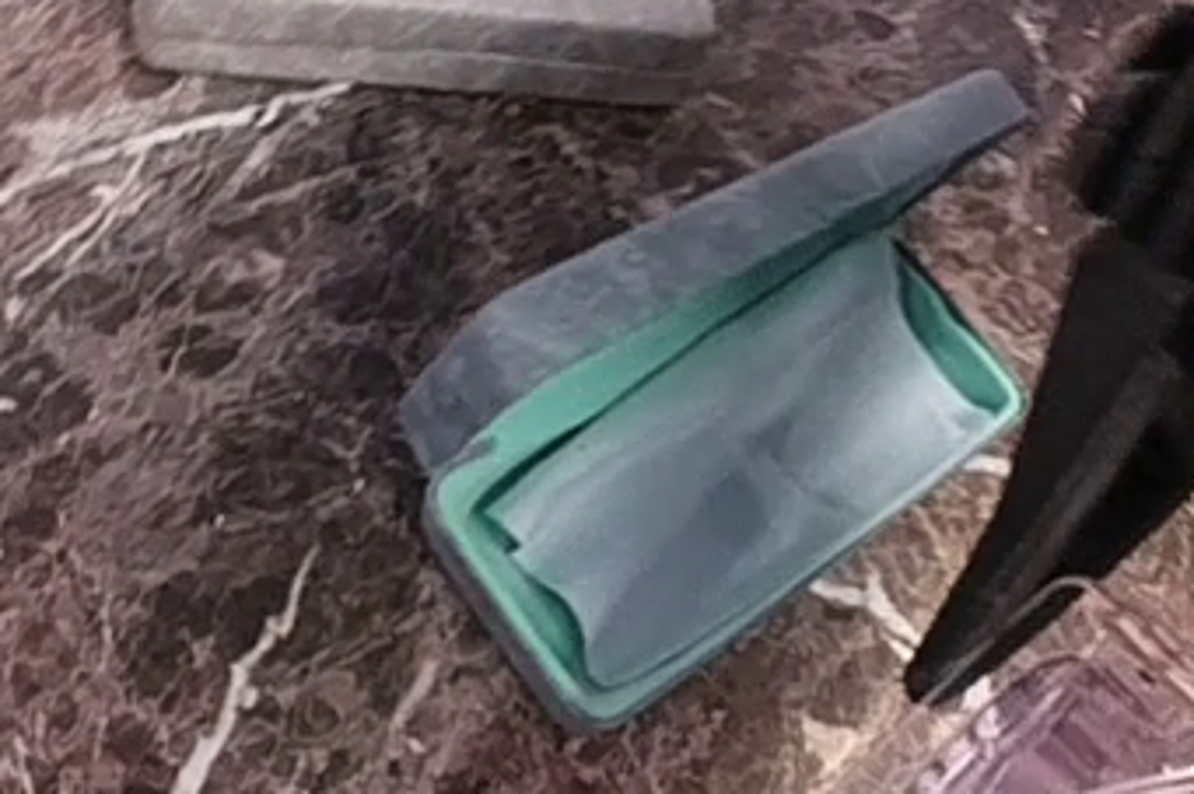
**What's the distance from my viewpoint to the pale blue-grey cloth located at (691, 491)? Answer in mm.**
About 276 mm.

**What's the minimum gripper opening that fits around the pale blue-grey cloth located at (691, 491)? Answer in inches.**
Something like 2.2 in.

